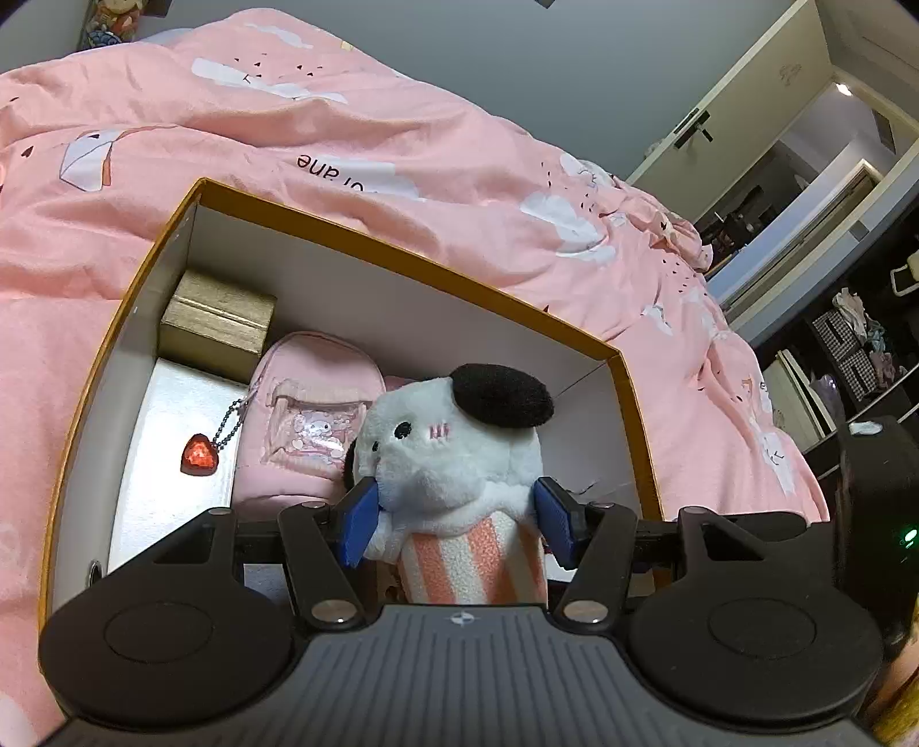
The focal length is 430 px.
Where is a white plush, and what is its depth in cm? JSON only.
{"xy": [458, 470], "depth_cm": 12.7}
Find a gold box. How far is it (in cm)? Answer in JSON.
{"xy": [215, 322], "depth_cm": 19.6}
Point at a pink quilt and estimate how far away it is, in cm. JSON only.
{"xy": [259, 102], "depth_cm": 34.4}
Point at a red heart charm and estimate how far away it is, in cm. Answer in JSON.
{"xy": [199, 455], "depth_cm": 18.3}
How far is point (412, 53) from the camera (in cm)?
135.2
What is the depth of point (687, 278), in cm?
100.9
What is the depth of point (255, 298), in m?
0.217
